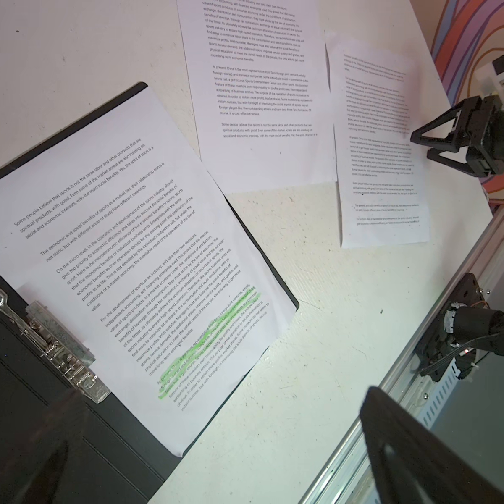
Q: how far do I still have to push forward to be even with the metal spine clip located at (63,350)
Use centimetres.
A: 12.7
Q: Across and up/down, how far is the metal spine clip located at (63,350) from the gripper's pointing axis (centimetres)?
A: 13.6 left and 10.2 down
